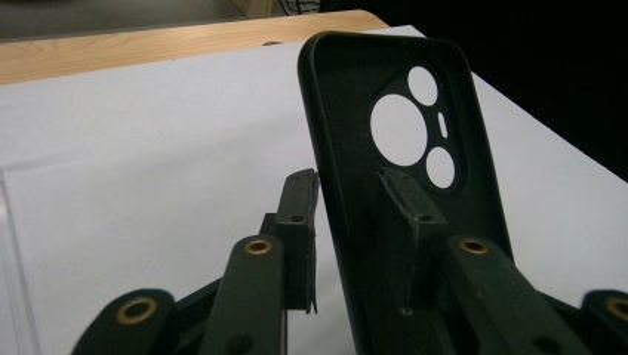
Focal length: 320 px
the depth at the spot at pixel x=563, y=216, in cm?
32.6 cm

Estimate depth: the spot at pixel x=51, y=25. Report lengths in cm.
128.3 cm

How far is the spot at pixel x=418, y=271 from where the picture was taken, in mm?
78 mm

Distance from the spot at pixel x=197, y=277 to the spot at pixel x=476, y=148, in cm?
18.6 cm

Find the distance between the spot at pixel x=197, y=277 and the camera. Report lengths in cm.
20.7 cm

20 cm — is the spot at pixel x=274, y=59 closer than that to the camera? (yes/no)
No

